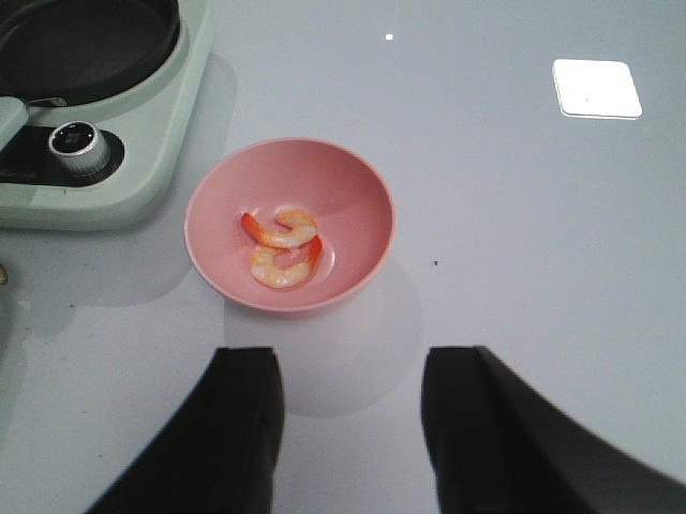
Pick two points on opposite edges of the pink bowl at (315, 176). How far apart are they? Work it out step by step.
Actual size: about 13.2 cm
Opposite edges: (184, 226), (393, 226)
Size in the image = 393 - 184 = 209 px
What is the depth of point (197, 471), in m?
0.078
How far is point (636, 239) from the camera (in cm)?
40.0
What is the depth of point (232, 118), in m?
0.467
